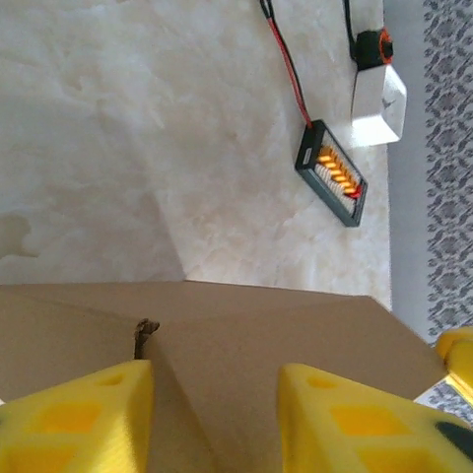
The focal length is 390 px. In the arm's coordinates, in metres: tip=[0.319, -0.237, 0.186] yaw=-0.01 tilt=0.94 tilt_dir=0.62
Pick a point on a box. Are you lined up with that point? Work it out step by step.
Box: pixel (222, 342)
Where the gripper would land if it went straight down: (115, 351)
Error right in the image: about 0.025 m
Error up in the image: about 0.002 m
Image right, in the arm's axes = (cos(yaw), sin(yaw)) = (cos(-0.01), sin(-0.01)) = (1.000, -0.010)
Image up, in the arm's axes = (-sin(yaw), cos(yaw)) = (0.010, 1.000)
Move = error right * image right + error up * image up = 0.025 * (1.000, -0.010) + 0.002 * (0.010, 1.000) = (0.025, 0.002) m
New position = tip + move = (0.319, -0.237) + (0.025, 0.002) = (0.344, -0.235) m
Length of the move = sqrt(0.025^2 + 0.002^2) = 0.025 m
Lined up (within 0.02 m)? 0.025 >= 0.02, so no
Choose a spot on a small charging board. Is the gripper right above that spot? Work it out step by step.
Small charging board: pixel (322, 163)
Where the gripper would land if it went straight down: (115, 351)
Error right in the image: about 0.335 m
Error up in the image: about 0.136 m
Image right, in the arm's axes = (cos(yaw), sin(yaw)) = (cos(-0.01), sin(-0.01)) = (1.000, -0.010)
Image up, in the arm's axes = (-sin(yaw), cos(yaw)) = (0.010, 1.000)
Move = error right * image right + error up * image up = 0.335 * (1.000, -0.010) + 0.136 * (0.010, 1.000) = (0.336, 0.133) m
New position = tip + move = (0.319, -0.237) + (0.336, 0.133) = (0.655, -0.104) m
Length of the move = sqrt(0.336^2 + 0.133^2) = 0.361 m
Lined up (within 0.02 m)? 0.361 >= 0.02, so no
